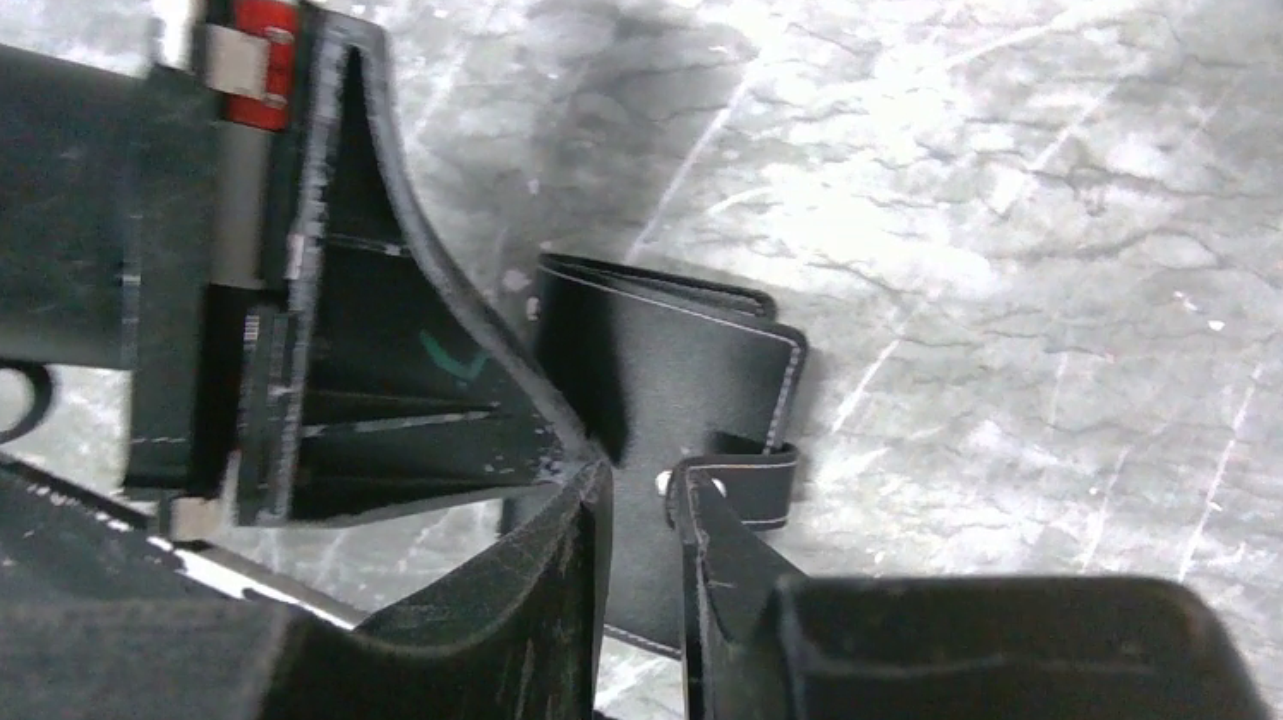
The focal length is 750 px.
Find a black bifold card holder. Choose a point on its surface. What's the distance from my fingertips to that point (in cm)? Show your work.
Where the fingertips would meet: pixel (643, 486), depth ≈ 14.9 cm
Black bifold card holder: pixel (666, 352), depth ≈ 20.4 cm
Ahead = object depth - fingertip depth = 20.4 - 14.9 = 5.5 cm
Right of the fingertips ≈ 0.4 cm
Down from the fingertips ≈ -3.0 cm
Total distance = sqrt(ahead^2 + right^2 + down^2) = sqrt(5.5^2 + 0.4^2 + (-3.0)^2) = 6.3 cm
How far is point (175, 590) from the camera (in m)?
0.29
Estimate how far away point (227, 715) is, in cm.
3.1
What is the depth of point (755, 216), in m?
0.21
